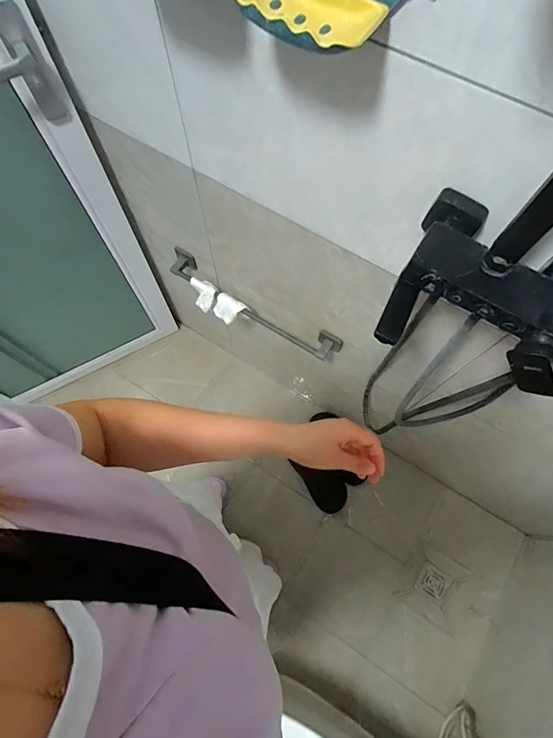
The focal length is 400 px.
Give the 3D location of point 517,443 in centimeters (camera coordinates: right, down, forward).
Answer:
(55.6, 17.1, 91.9)

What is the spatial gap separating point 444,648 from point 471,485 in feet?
1.71

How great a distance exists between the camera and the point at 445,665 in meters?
1.25

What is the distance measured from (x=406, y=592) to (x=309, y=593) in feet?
1.06

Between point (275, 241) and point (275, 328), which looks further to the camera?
point (275, 328)

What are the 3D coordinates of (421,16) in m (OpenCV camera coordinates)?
(0.129, -0.312, 0.353)

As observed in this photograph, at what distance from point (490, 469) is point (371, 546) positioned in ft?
1.51

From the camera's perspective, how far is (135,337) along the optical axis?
150.8 centimetres

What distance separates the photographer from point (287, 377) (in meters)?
1.50

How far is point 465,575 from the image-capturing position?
133.9 cm

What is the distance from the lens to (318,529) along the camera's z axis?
4.593 feet

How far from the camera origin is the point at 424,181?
1.595ft

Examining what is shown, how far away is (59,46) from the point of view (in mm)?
679

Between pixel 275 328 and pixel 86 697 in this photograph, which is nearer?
pixel 86 697

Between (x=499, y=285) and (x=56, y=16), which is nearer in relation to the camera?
(x=499, y=285)

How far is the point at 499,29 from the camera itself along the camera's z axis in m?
0.32

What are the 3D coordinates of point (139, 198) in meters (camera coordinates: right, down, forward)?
(-0.328, -0.410, 0.959)

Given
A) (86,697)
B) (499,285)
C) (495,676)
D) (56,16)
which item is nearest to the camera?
(86,697)

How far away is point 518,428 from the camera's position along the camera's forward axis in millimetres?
861

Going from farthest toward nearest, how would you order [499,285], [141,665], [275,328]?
[275,328] → [499,285] → [141,665]

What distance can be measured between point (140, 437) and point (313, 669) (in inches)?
50.91

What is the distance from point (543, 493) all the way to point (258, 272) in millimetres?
987

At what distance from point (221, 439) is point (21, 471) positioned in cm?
22.4
